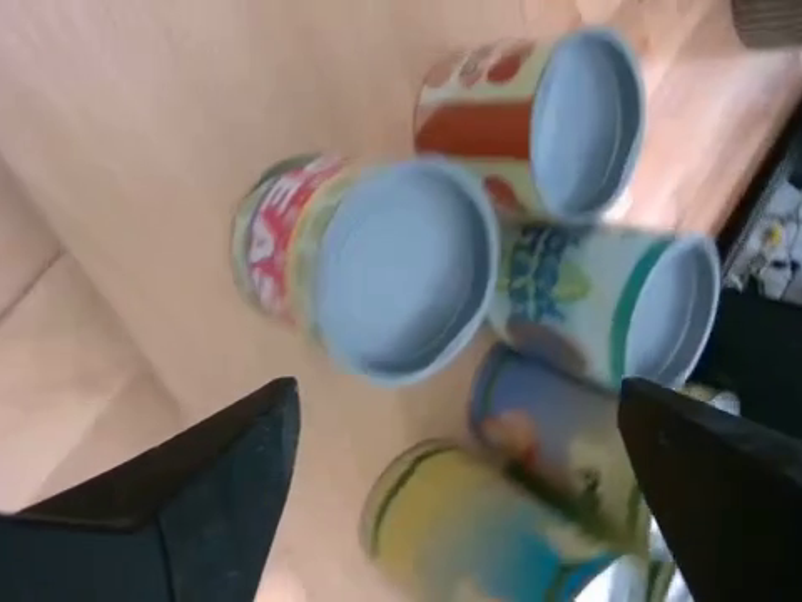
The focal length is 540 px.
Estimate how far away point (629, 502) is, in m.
0.205
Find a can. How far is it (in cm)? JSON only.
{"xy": [530, 106], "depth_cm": 16.7}
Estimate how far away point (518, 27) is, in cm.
23.2
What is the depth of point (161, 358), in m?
0.168
